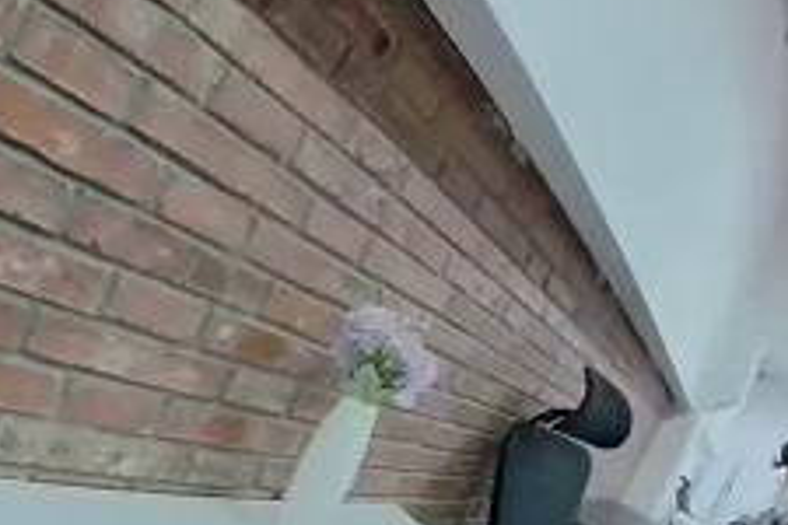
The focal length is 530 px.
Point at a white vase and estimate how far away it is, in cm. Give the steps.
Location: (334, 456)
Opposite edges: (306, 510), (359, 403)
Span in pixels = sqrt((359 - 306)^2 + (510 - 403)^2) = 119 px
Actual span ≈ 16.2 cm
Distance = focal length * actual span / span in pixels = 530 * 16.2 / 119 = 72.2 cm
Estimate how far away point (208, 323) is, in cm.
59.4
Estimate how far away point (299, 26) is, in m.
0.53
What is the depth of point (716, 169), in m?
1.52
